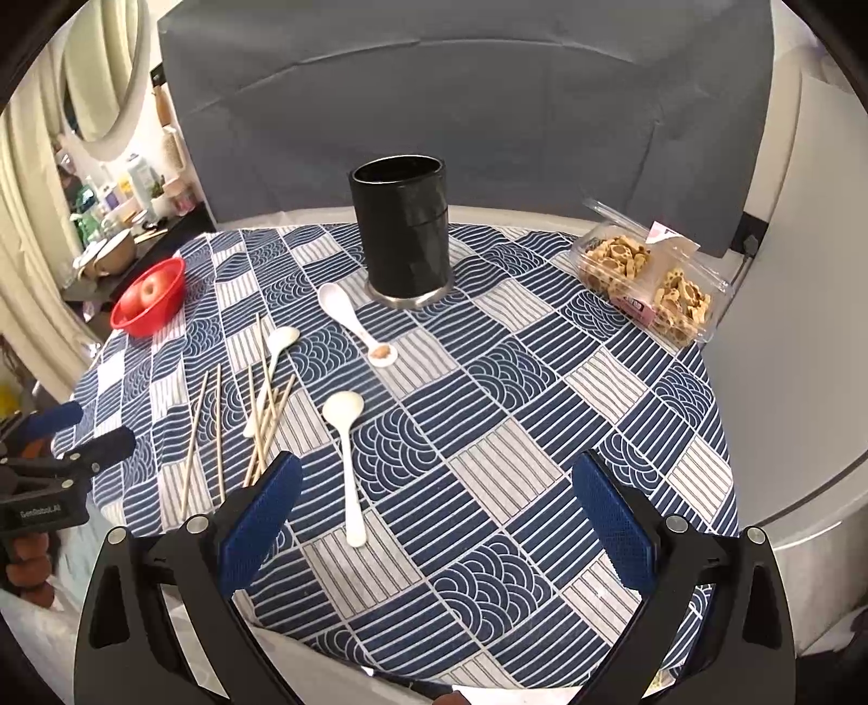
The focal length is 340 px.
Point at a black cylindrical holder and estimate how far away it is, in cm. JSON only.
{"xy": [399, 194], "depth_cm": 29.5}
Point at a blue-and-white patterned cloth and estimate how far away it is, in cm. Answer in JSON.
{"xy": [480, 578], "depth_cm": 21.5}
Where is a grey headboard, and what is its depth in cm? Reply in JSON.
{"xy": [634, 106], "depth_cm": 32.6}
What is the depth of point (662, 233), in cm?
27.8
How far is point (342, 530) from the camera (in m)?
0.24
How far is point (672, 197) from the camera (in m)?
0.42
